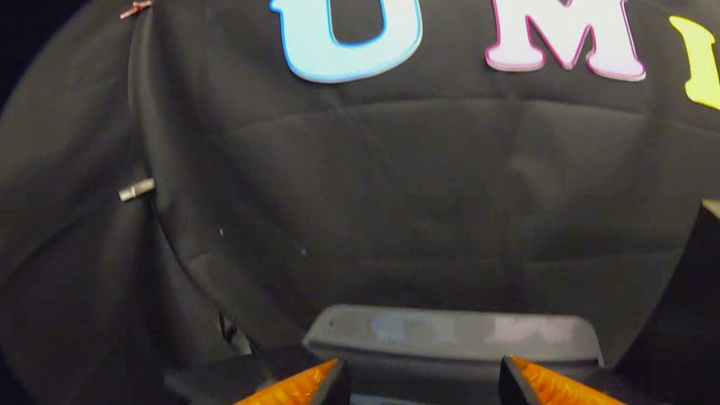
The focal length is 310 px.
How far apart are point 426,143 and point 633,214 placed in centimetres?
50.0

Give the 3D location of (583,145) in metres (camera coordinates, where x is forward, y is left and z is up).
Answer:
(0.483, -0.425, 0.150)

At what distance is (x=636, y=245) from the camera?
1.637 ft

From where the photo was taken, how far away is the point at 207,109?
645mm

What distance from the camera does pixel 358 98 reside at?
567 mm

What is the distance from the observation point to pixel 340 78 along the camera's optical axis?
0.56m

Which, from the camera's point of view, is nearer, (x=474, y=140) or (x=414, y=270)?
(x=474, y=140)

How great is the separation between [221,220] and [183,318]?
1.326ft

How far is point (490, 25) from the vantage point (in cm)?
45.3

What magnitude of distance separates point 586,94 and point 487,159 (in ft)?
0.87

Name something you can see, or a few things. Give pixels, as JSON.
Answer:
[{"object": "small metal clip", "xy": [136, 190]}]

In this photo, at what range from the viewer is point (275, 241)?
742 mm

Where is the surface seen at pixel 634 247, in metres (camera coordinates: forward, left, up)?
(0.502, -0.635, -0.097)

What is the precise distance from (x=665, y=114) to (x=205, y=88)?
3.399 feet

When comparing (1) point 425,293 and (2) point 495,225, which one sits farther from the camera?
(1) point 425,293

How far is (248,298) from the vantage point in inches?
33.84

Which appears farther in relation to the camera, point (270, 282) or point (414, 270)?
point (270, 282)

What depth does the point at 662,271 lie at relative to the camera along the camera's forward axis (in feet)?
1.61
